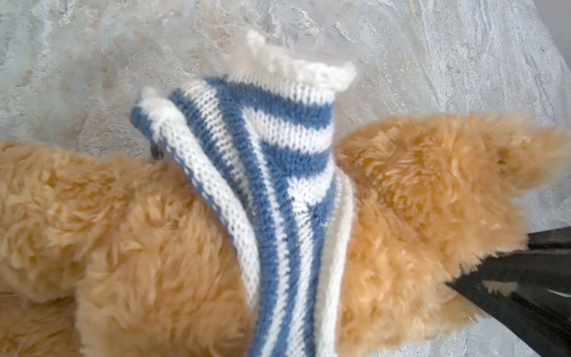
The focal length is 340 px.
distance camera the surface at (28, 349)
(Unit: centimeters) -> About 10.3 cm
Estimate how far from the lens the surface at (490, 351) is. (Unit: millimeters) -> About 325 mm
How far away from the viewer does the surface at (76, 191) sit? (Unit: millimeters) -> About 98 mm
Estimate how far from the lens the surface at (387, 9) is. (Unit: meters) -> About 0.383 m
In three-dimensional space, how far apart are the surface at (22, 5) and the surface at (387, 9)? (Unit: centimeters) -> About 33.7 cm
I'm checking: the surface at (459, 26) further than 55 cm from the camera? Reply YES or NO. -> NO
